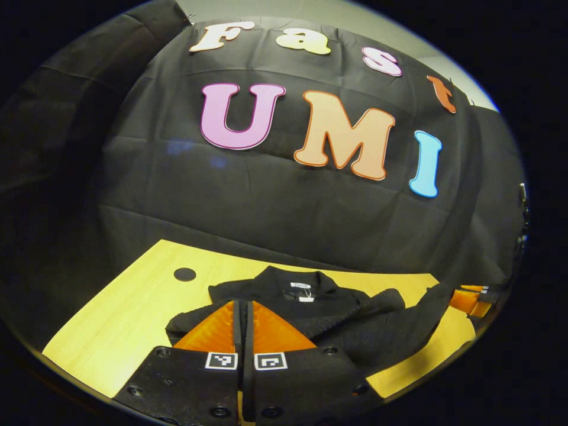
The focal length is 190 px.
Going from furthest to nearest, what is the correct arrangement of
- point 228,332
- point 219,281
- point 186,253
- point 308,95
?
1. point 308,95
2. point 186,253
3. point 219,281
4. point 228,332

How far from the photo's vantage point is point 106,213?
51.9 centimetres

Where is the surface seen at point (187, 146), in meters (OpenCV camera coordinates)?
(-0.314, -0.261, 0.536)

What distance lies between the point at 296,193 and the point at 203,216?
0.32 metres

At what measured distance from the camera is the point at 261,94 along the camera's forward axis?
50.9 centimetres

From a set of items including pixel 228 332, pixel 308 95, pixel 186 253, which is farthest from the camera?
pixel 308 95

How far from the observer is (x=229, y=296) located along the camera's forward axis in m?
0.31

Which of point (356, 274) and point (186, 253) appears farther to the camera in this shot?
point (356, 274)

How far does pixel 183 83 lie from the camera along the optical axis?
0.49 meters

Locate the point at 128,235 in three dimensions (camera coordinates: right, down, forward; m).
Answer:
(-0.630, 0.106, 0.570)

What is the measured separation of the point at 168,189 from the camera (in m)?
0.56

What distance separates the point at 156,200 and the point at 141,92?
560 millimetres

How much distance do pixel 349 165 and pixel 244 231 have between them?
1.372 feet

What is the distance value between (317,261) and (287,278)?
0.24 meters

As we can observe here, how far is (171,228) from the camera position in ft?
1.94

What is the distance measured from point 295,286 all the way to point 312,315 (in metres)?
0.09

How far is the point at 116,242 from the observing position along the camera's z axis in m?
0.56

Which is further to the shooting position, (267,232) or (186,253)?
(267,232)

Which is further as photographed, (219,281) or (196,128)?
(196,128)

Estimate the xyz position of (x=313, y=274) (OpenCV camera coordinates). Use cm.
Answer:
(8.1, 17.6, 45.0)

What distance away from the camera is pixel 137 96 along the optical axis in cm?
44.4

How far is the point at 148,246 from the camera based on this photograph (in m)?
0.60

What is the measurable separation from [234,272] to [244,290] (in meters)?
0.08
